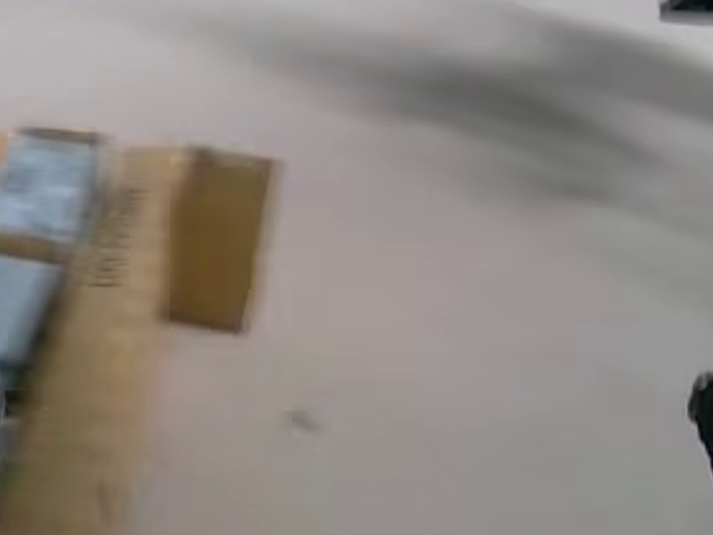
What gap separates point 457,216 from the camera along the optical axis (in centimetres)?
33.5

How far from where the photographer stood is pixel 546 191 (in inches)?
14.12

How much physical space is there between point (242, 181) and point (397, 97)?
0.17 metres

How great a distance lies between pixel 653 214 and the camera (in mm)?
359

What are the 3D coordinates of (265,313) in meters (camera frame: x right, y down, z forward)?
(-0.025, 0.013, 0.275)

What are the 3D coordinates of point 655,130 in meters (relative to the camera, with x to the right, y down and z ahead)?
(0.117, -0.053, 0.414)

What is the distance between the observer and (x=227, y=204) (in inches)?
9.65

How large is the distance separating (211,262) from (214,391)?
3.3 centimetres

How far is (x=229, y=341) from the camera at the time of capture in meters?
0.26

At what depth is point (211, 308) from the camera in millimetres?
260

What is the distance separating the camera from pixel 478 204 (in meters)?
0.34

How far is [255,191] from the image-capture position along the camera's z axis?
9.58 inches

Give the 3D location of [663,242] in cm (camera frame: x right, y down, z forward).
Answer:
(10.1, -0.8, 34.5)

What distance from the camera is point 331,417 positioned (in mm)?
243
